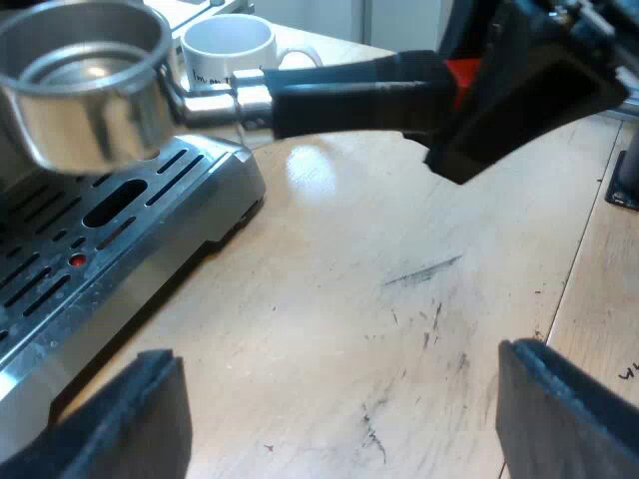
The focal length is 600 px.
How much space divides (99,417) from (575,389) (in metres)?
0.071

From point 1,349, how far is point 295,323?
0.580 ft

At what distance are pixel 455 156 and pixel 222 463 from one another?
0.728 ft

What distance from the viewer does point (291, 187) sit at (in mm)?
525

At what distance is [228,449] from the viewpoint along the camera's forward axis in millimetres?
352

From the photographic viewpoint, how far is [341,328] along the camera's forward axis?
415 mm

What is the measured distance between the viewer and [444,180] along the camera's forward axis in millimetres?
531

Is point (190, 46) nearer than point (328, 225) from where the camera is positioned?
No

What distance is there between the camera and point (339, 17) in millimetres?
1458

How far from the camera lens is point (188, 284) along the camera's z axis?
444 mm

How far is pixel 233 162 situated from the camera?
45.8cm

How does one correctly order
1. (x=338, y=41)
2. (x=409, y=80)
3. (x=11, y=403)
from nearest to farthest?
1. (x=409, y=80)
2. (x=11, y=403)
3. (x=338, y=41)

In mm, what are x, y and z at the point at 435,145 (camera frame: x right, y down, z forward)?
(42, -43, 235)

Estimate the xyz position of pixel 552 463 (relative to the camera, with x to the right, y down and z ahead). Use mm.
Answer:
(36, 33, 96)

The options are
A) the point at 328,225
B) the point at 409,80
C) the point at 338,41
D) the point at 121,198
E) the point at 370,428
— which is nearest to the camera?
the point at 409,80

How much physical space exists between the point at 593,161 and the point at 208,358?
38.3 cm

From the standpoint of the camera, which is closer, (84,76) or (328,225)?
(84,76)

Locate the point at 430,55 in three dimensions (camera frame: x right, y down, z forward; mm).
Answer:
(39, -76, 232)

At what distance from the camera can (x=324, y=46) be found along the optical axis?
0.713 m

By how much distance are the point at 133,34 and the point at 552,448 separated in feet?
0.620

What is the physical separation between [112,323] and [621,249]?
0.372m

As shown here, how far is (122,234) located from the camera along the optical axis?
40.0cm

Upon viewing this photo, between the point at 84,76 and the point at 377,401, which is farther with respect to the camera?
the point at 377,401
